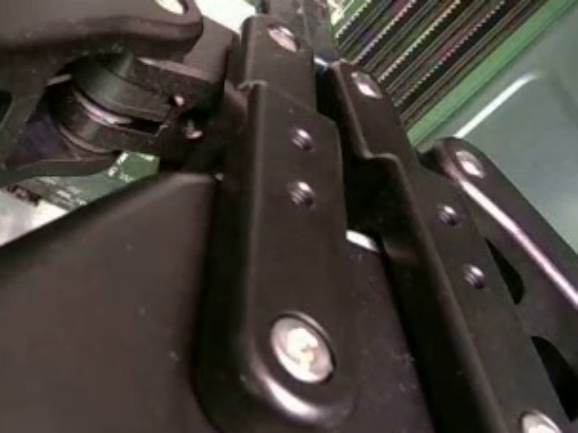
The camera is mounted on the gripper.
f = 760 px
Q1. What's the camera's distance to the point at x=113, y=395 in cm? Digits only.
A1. 6.4

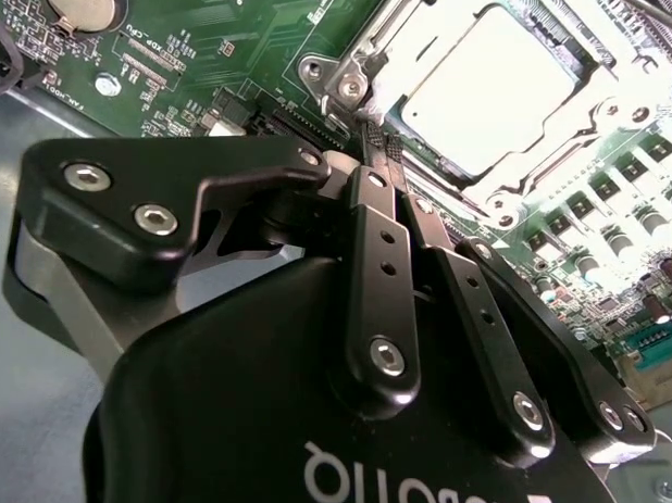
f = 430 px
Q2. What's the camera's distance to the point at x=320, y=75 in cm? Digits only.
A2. 13.8

